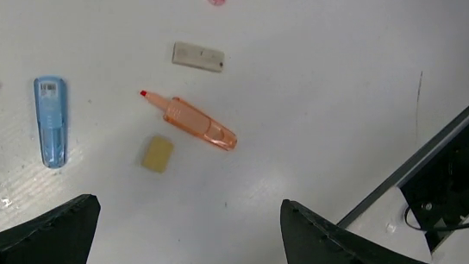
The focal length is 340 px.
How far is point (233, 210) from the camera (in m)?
0.381
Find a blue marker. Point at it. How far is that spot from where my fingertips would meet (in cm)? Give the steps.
Where the fingertips would meet: pixel (187, 205), depth ≈ 14.9 cm
Blue marker: pixel (50, 88), depth ≈ 31.1 cm
Ahead = object depth - fingertip depth = 31.1 - 14.9 = 16.2 cm
Right of the fingertips ≈ -13.3 cm
Down from the fingertips ≈ -8.9 cm
Total distance = sqrt(ahead^2 + right^2 + down^2) = sqrt(16.2^2 + (-13.3)^2 + (-8.9)^2) = 22.8 cm
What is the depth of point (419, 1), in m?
0.455
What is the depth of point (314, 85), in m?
0.408
